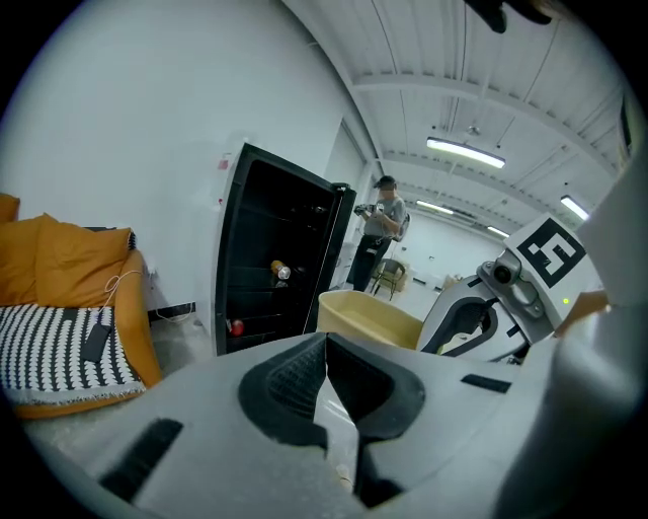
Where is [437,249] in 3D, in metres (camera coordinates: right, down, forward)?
(3.227, -0.247, 3.776)

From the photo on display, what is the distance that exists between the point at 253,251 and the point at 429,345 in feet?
2.442

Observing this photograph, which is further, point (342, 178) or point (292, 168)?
point (342, 178)

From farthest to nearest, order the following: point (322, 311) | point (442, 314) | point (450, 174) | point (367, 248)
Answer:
point (450, 174) → point (367, 248) → point (322, 311) → point (442, 314)

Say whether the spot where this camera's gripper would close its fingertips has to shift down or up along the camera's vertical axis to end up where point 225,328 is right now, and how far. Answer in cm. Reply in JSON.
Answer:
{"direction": "down", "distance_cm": 18.5}

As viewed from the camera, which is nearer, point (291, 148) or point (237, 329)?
point (237, 329)

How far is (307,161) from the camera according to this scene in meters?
1.420

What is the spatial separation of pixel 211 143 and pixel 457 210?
5.023m

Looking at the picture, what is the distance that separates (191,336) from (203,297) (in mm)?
279

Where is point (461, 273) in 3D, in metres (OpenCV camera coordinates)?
(3.881, 0.417, 3.490)

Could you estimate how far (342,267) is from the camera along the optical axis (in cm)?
203.2

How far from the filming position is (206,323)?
864 mm

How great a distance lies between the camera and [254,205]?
621 mm

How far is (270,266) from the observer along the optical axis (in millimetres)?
752

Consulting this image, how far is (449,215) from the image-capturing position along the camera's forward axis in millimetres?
3552

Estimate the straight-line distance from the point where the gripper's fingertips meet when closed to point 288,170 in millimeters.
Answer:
445

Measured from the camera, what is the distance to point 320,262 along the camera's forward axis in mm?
598

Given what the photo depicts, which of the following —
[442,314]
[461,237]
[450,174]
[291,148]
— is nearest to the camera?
[442,314]

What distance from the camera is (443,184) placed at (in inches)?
108.83

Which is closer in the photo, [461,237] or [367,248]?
[367,248]

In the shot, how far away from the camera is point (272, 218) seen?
2.287ft

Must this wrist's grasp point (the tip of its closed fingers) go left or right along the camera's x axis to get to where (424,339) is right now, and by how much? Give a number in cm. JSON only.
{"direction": "right", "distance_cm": 8.8}

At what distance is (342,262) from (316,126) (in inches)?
63.28

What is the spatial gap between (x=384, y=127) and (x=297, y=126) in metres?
1.737

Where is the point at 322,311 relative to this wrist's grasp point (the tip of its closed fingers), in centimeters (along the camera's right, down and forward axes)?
(-1.0, 1.4, 7.7)

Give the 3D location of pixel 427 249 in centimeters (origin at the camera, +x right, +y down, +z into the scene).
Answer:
(296.3, -24.9, 390.7)

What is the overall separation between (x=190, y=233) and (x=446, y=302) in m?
1.213
